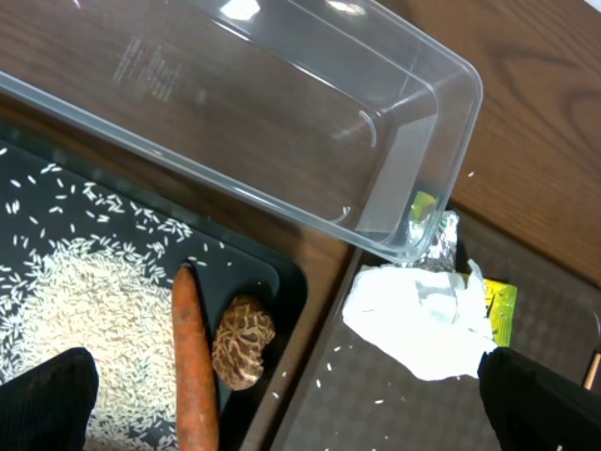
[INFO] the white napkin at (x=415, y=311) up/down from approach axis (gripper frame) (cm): down by 12.2
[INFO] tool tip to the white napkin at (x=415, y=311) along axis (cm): 17.9
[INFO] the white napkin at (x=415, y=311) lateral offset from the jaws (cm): right by 9.5
